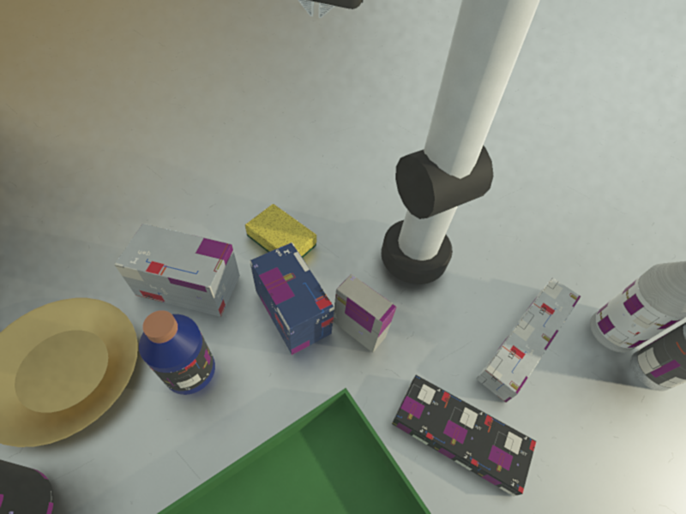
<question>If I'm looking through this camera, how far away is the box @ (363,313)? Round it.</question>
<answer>about 49 centimetres</answer>
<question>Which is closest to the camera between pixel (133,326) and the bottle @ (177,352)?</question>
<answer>the bottle @ (177,352)</answer>
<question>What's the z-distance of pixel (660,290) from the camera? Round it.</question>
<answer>about 48 centimetres</answer>
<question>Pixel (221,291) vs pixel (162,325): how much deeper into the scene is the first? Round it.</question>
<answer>about 13 centimetres</answer>
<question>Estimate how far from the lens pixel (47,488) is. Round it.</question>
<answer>about 42 centimetres</answer>
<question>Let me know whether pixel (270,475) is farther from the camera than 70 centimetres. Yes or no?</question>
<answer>no</answer>
